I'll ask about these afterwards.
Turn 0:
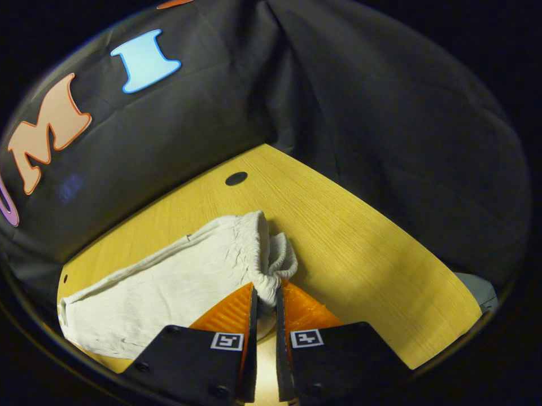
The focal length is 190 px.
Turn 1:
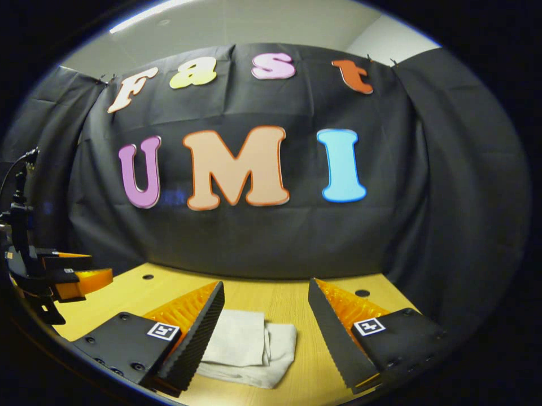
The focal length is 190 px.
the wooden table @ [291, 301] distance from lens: 19.9 inches
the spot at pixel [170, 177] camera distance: 21.2 inches
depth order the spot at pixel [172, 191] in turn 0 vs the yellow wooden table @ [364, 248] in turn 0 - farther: the spot at pixel [172, 191] in turn 0
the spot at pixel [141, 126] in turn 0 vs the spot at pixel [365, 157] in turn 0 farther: the spot at pixel [365, 157] in turn 0
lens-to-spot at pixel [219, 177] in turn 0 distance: 17.9 inches
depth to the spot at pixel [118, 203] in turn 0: 16.1 inches
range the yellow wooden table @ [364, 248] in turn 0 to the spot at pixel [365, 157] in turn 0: 18.5 inches
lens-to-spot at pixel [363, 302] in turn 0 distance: 5.6 inches
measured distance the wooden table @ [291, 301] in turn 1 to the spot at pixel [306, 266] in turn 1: 6.1 inches
